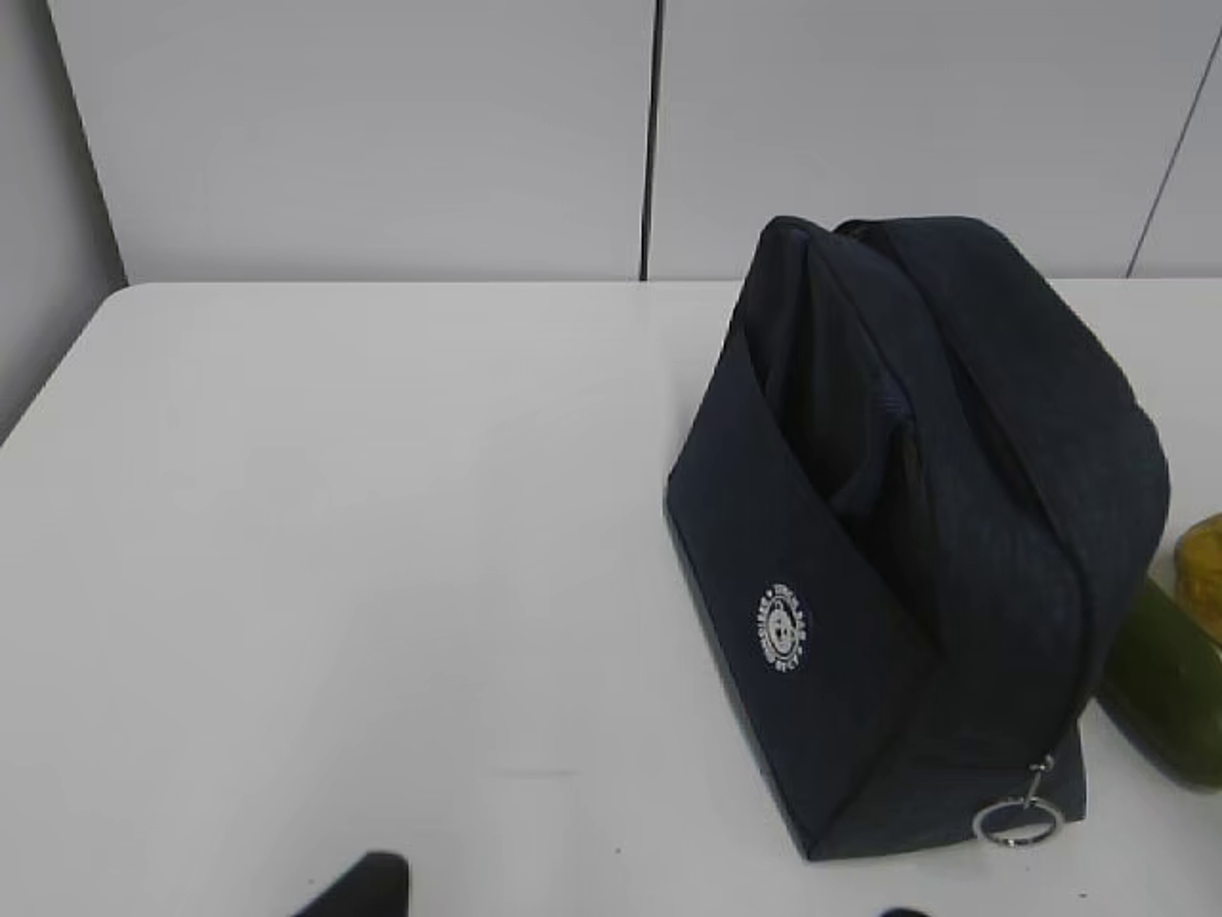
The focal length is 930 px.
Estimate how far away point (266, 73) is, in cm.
57.0
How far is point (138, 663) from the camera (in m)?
0.422
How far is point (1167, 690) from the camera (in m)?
0.399
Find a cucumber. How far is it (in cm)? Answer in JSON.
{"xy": [1167, 681], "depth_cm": 40.0}
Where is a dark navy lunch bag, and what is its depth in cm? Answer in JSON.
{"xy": [917, 554], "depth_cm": 31.0}
